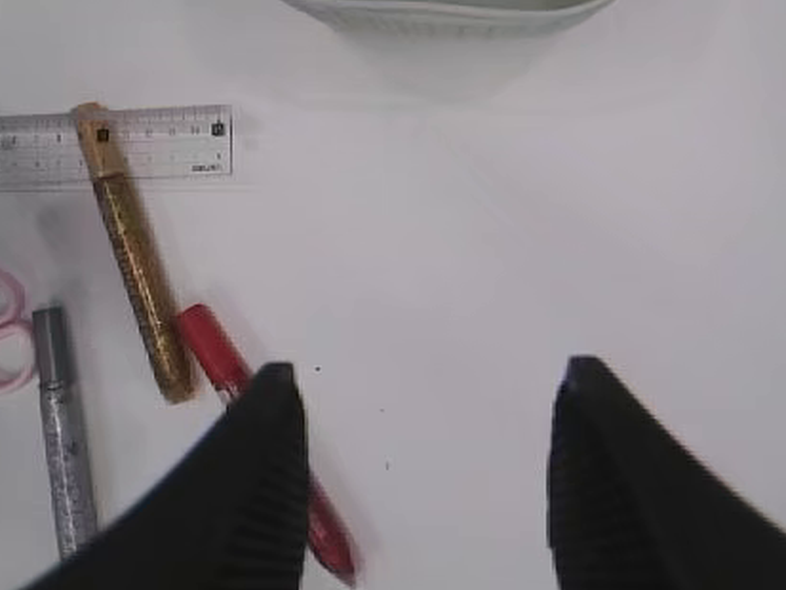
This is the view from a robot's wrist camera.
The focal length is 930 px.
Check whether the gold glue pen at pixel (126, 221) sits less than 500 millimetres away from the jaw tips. yes
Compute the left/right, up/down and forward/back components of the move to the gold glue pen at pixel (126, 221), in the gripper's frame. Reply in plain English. It's 118 millimetres left, 98 millimetres down and 249 millimetres forward.
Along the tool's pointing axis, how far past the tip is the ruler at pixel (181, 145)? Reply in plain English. 275 millimetres more.
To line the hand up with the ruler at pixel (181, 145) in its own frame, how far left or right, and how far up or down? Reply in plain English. To center the ruler at pixel (181, 145) on the tool axis, the gripper moves 98 millimetres left and 74 millimetres down.
